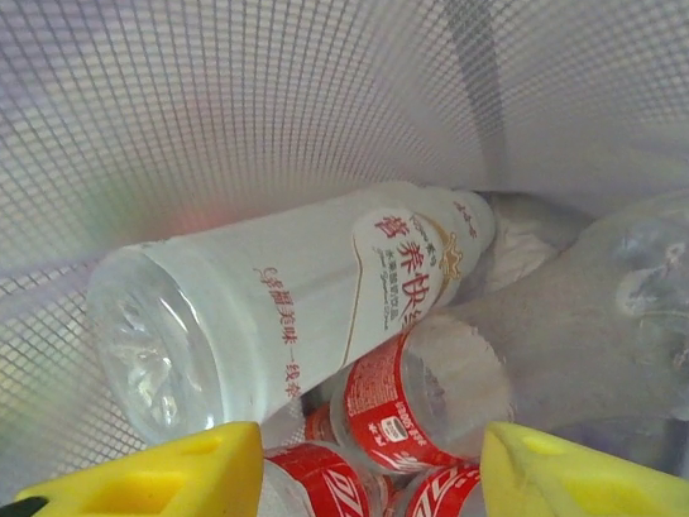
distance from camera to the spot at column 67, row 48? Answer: 10.5 centimeters
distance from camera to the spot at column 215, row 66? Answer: 12.7 centimeters
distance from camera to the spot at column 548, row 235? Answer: 27.8 centimeters
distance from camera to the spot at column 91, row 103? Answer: 12.0 centimeters
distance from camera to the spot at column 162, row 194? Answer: 15.9 centimeters
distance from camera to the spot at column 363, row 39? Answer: 13.2 centimeters
